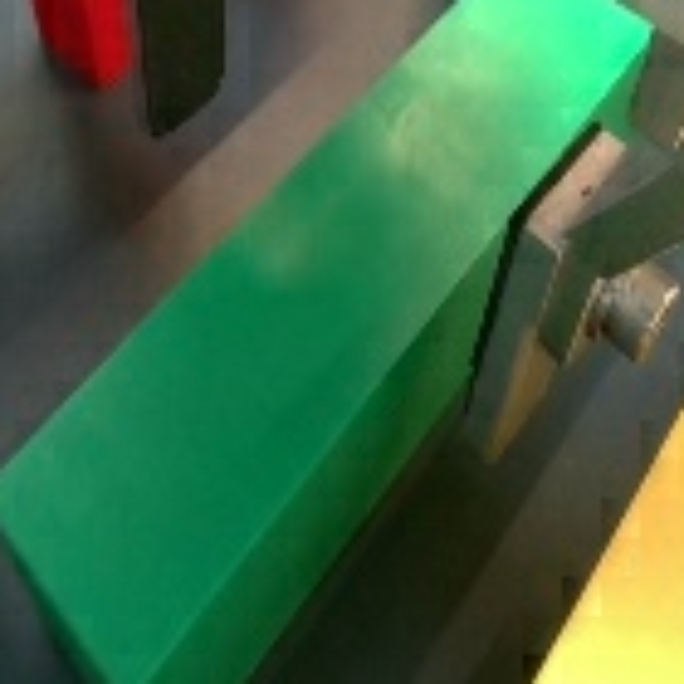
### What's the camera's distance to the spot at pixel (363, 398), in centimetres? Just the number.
13

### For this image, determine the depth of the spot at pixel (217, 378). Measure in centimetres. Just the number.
13

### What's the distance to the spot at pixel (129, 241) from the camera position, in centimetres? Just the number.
19

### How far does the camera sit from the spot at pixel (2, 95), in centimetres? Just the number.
21

